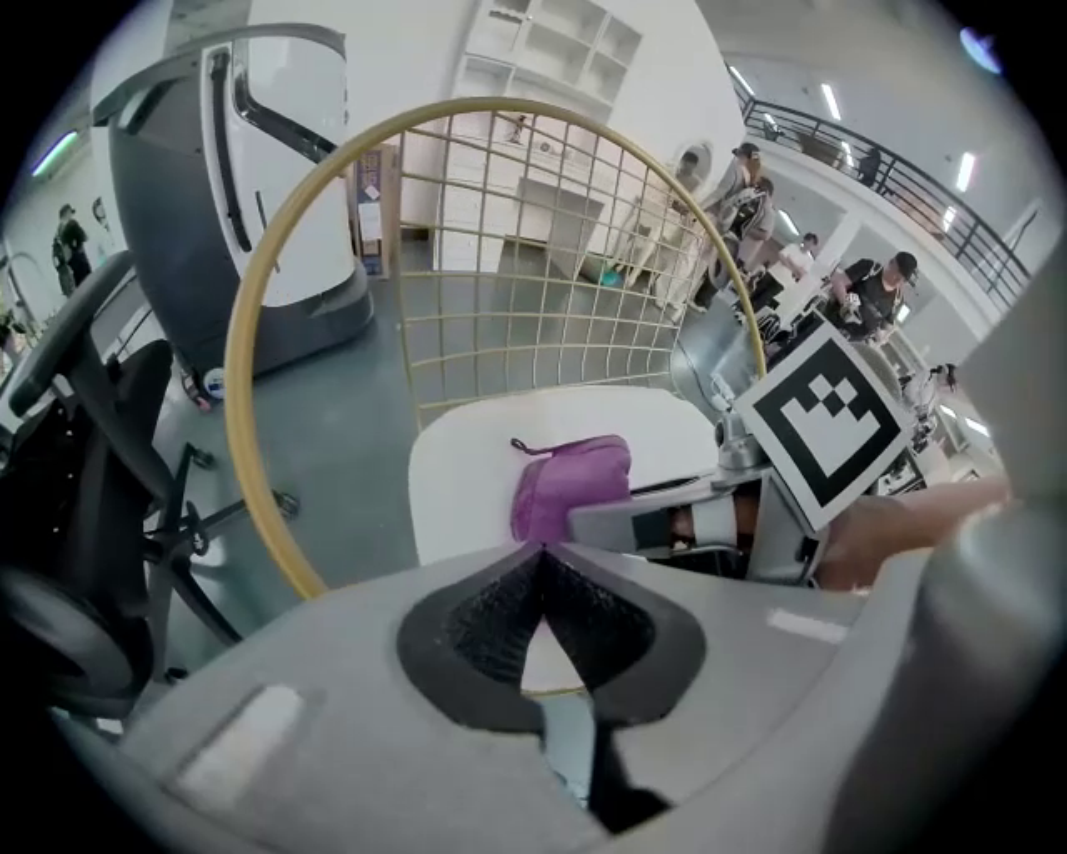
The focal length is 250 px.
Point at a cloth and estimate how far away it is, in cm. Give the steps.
Pixel: (571, 486)
Opposite edges: (517, 489), (629, 489)
Span in pixels = 629 − 517 = 112 px
Real span ≈ 8.5 cm
Distance = focal length × real span ÷ span in pixels = 250 × 8.5 ÷ 112 = 19.0 cm
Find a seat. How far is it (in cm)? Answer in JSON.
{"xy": [485, 467], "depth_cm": 21.0}
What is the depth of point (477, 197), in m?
1.026
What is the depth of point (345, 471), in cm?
56.9
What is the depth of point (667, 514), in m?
0.112
